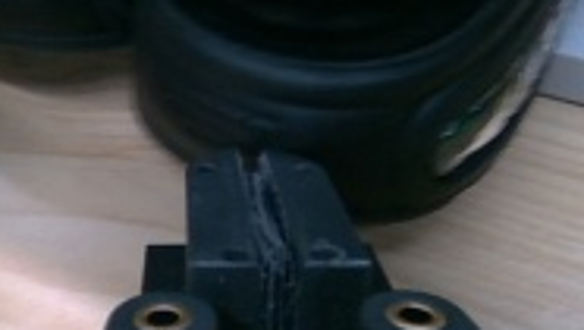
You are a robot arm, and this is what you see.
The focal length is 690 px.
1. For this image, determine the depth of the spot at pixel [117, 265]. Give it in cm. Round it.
14
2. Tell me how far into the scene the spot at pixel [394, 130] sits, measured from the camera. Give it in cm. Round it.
11
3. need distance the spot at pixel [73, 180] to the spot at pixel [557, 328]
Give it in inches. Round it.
4
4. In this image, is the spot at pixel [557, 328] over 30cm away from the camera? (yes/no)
no
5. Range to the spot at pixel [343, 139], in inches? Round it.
4
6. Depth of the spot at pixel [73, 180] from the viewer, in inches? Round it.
6
